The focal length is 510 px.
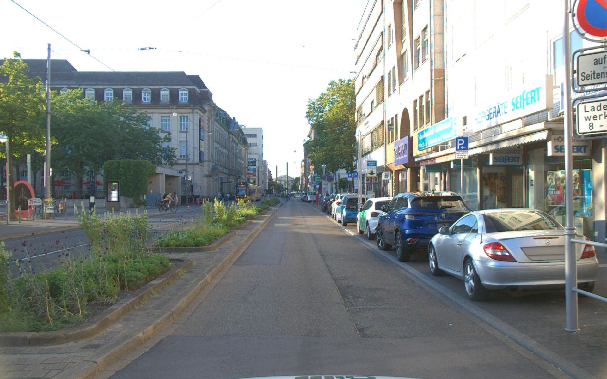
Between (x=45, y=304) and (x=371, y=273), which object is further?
(x=371, y=273)

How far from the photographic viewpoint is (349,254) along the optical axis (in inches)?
549

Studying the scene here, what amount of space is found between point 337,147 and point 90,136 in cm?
3043

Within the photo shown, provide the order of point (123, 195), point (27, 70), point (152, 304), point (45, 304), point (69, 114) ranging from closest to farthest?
point (45, 304) → point (152, 304) → point (27, 70) → point (123, 195) → point (69, 114)

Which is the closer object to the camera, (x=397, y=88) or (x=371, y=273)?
(x=371, y=273)

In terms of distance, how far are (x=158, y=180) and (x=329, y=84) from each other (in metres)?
26.4

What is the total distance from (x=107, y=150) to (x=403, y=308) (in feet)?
186

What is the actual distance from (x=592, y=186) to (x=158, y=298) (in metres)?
11.2

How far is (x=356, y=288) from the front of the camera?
28.8ft

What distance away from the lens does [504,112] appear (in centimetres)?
1495

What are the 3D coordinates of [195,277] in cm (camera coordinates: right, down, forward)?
(-204, 157, 925)

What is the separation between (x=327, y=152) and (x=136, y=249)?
2406 inches

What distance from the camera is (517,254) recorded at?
6824 mm

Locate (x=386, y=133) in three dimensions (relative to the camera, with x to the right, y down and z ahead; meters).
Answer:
(5.86, -3.81, 38.55)

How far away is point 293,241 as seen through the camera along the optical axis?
58.5 feet

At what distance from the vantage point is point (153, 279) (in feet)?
27.8

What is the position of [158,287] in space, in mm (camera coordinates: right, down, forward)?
(-2281, 1461, 7749)

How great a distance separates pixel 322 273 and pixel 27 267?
5.87 meters

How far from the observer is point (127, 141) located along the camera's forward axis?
231 feet

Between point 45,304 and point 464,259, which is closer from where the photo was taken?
point 45,304

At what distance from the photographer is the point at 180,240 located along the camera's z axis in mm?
13635

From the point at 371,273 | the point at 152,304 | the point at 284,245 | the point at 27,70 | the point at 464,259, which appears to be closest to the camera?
the point at 152,304

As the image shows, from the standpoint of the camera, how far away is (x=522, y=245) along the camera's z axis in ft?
22.2
